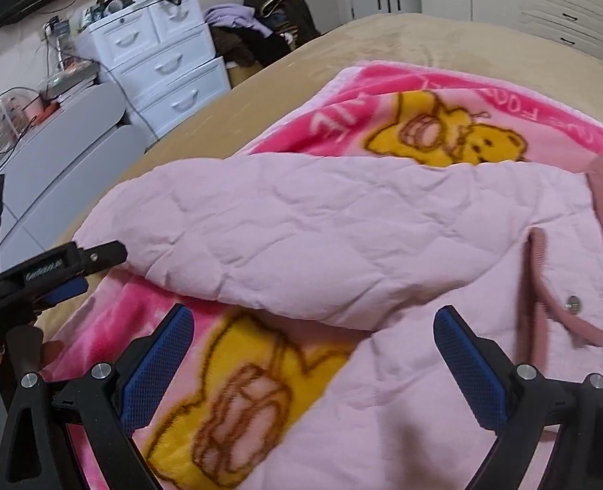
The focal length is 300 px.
distance from camera to the surface at (x=458, y=328) ... 4 inches
distance from camera to the surface at (x=384, y=391) ... 6 inches
distance from camera to the surface at (x=491, y=147) ... 12 inches
distance from camera to the surface at (x=190, y=459) ... 7 inches
distance from camera to the surface at (x=506, y=266) ... 7 inches
